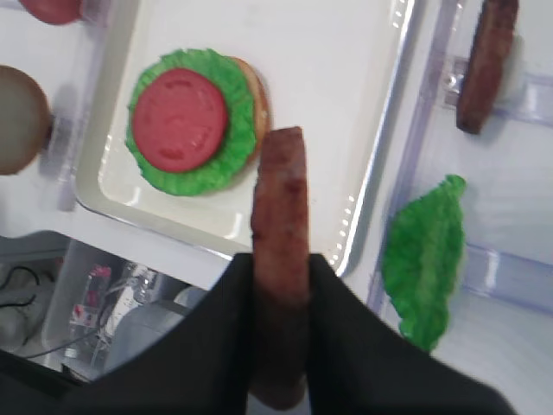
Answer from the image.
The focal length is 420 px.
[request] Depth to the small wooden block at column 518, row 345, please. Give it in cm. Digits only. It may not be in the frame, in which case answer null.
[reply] null
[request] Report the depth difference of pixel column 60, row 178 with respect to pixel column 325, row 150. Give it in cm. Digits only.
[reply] 7.6
